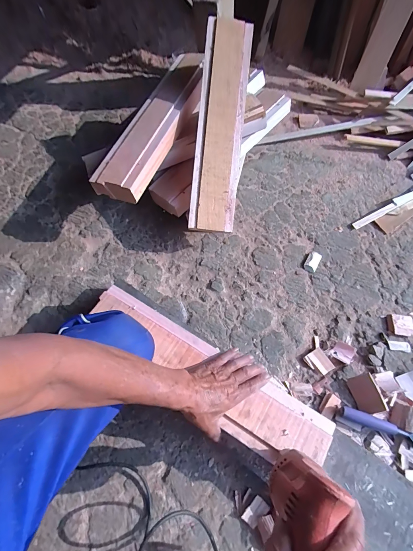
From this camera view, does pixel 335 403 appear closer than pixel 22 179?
Yes

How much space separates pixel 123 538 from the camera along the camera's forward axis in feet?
1.711

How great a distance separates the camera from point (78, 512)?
53.6cm

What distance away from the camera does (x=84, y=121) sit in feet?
3.319

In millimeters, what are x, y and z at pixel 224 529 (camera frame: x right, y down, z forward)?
(32, 462, 528)

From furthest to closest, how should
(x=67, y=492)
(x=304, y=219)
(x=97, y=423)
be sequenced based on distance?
(x=304, y=219) → (x=67, y=492) → (x=97, y=423)

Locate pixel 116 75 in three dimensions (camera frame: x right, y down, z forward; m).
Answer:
(-0.337, -0.749, 1.085)

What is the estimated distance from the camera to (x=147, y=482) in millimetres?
558

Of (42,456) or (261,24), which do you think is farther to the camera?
(261,24)

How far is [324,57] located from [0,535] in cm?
150.8

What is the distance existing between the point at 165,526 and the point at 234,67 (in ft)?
3.178

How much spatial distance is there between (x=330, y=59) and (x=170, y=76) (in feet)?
2.308

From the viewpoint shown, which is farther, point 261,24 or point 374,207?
point 261,24

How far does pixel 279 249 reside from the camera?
0.802m

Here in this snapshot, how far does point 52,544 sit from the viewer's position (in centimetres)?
51.6

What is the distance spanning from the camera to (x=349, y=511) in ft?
0.912

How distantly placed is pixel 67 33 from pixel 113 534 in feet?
4.928

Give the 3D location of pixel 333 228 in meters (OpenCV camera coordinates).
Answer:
(0.362, -0.134, 0.826)

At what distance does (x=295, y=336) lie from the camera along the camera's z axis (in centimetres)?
69.4

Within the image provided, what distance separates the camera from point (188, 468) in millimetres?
567

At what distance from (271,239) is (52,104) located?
906mm

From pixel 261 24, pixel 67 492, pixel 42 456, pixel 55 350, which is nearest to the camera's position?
pixel 55 350

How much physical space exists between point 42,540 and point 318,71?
1581 millimetres
